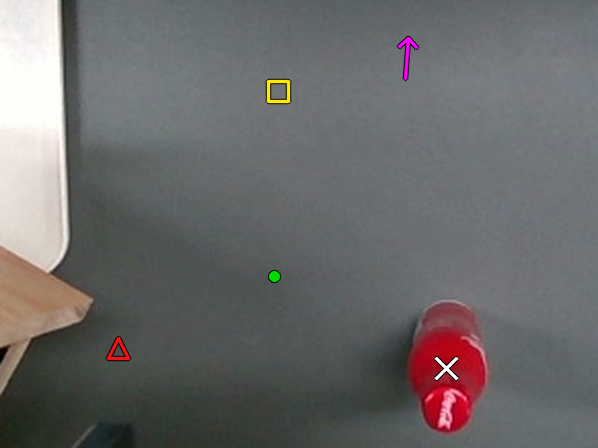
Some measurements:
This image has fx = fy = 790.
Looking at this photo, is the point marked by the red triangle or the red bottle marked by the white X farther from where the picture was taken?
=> The point marked by the red triangle.
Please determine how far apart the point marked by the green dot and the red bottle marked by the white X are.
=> 20.8 centimeters.
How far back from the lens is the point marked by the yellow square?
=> 62.9 centimeters.
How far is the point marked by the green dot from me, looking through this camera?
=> 64.4 centimeters.
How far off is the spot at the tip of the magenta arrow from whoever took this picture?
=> 60.6 centimeters.
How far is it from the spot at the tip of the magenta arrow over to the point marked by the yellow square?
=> 11.0 centimeters.
